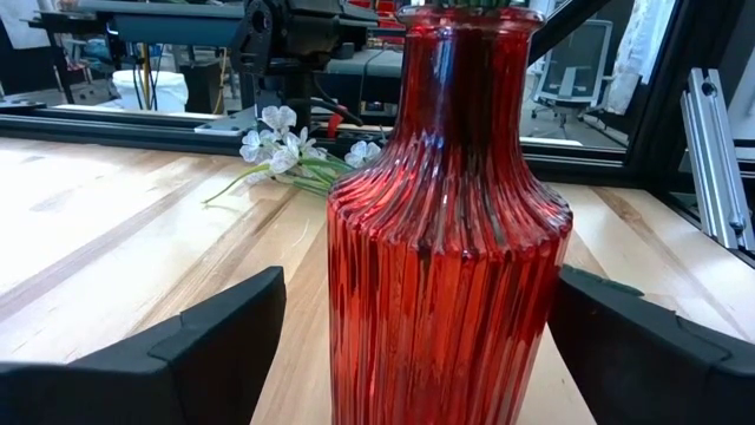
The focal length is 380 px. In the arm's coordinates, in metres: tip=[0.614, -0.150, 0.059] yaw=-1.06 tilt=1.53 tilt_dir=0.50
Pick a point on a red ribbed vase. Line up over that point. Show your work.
Red ribbed vase: pixel (448, 236)
Where the gripper would land: below the picture
Offset right in the picture ≈ 0.000 m
Offset up in the picture ≈ -0.030 m, after correcting for the viewing angle (in raw pixels, the point is above the landing spot)
Picture right, in the arm's axes = (cos(yaw), sin(yaw)) = (cos(-1.06), sin(-1.06)) = (0.489, -0.872)
Picture up, in the arm's axes = (-sin(yaw), cos(yaw)) = (0.872, 0.489)
Move = offset right * picture right + offset up * picture up = 0.000 * (0.489, -0.872) + (-0.030) * (0.872, 0.489) = (-0.026, -0.015) m
New position = tip + move = (0.614, -0.150) + (-0.026, -0.015) = (0.588, -0.165) m
Length of the move = sqrt((-0.026)^2 + (-0.015)^2) = 0.030 m
Already lined up (within 0.02 m)? 0.030 >= 0.02, so no
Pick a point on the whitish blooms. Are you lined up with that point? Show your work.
Whitish blooms: pixel (283, 158)
Where the gripper would land: below the picture
Offset right in the picture ≈ -0.081 m
Offset up in the picture ≈ 0.185 m
Picture right, in the arm's axes = (cos(yaw), sin(yaw)) = (cos(-1.06), sin(-1.06)) = (0.489, -0.872)
Picture up, in the arm's axes = (-sin(yaw), cos(yaw)) = (0.872, 0.489)
Move = offset right * picture right + offset up * picture up = -0.081 * (0.489, -0.872) + 0.185 * (0.872, 0.489) = (0.122, 0.161) m
New position = tip + move = (0.614, -0.150) + (0.122, 0.161) = (0.736, 0.011) m
Length of the move = sqrt(0.122^2 + 0.161^2) = 0.202 m
Lined up (within 0.02 m)? 0.202 >= 0.02, so no
